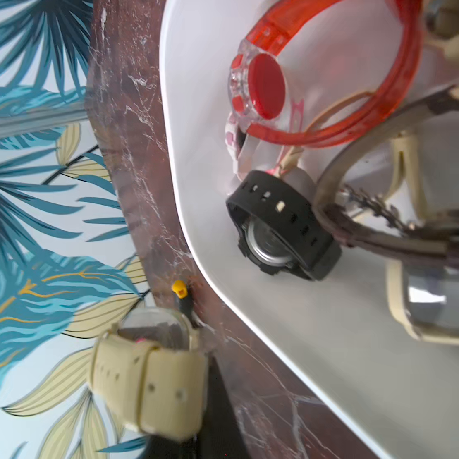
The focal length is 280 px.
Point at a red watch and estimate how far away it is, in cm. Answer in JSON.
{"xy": [266, 99], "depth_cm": 13.8}
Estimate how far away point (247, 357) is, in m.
0.32
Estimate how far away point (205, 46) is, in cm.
13.5
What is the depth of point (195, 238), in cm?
20.7
